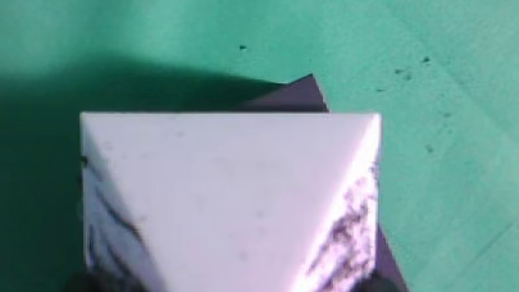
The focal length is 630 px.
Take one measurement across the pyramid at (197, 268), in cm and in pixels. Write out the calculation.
True span ≈ 5.1 cm
Edges: (89, 268), (372, 268)
Apparent span = 372 - 89 = 283 px
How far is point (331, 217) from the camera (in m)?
0.10
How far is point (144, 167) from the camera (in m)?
0.11
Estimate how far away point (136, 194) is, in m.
0.10
